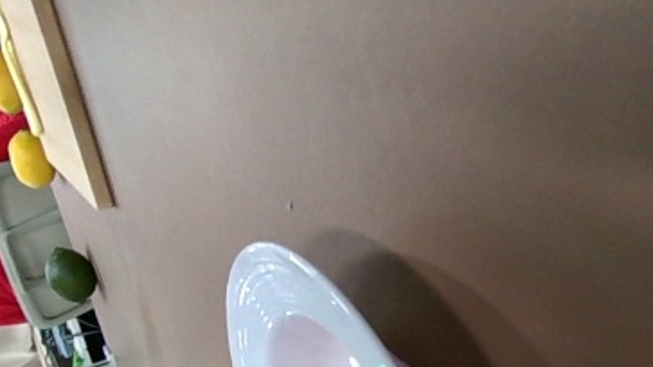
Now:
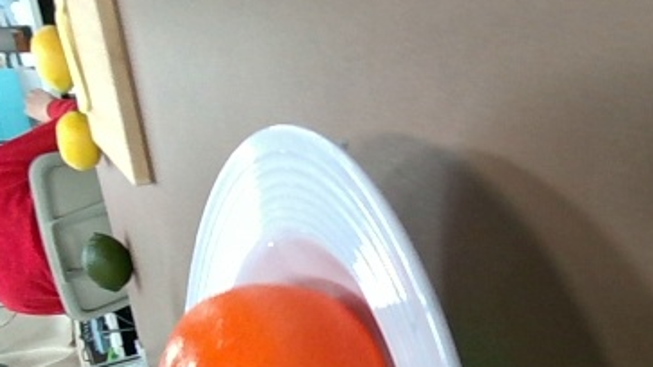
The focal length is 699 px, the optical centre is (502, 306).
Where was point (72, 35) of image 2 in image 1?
[18, 62]
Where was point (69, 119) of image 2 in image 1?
[20, 139]
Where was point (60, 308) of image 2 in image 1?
[21, 317]
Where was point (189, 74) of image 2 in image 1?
[146, 120]
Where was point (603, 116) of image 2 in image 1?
[468, 218]
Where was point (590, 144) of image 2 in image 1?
[463, 236]
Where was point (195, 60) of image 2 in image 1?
[150, 109]
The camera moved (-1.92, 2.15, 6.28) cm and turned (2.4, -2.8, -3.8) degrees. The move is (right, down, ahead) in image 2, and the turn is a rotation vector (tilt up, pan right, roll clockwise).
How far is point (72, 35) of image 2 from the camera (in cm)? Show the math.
In image 1: (18, 62)
Lens distortion: too large to triangulate
Estimated depth ~ 79.5 cm
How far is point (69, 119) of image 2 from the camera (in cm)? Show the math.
In image 1: (20, 139)
Lens distortion: too large to triangulate
Estimated depth ~ 94.4 cm
